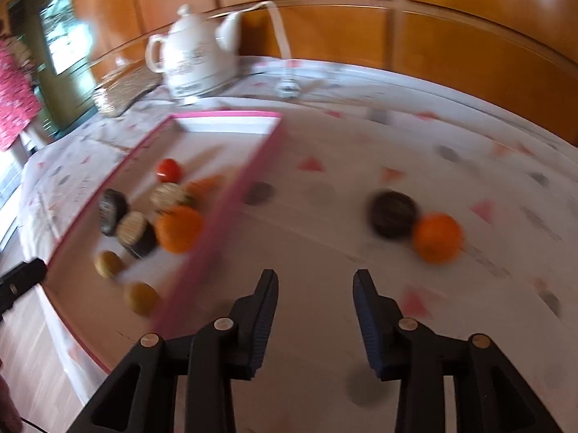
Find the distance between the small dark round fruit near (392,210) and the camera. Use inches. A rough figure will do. The camera is separated from the small dark round fruit near (392,210) by 7 inches.
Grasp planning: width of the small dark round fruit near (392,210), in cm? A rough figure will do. To fit around the small dark round fruit near (392,210), the fingers should spread 4 centimeters.
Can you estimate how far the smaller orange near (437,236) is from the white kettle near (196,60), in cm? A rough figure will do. Going straight from the white kettle near (196,60) to the smaller orange near (437,236) covers 44 centimeters.
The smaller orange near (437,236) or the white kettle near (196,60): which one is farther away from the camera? Comparing the white kettle near (196,60) and the smaller orange near (437,236), the more distant object is the white kettle.
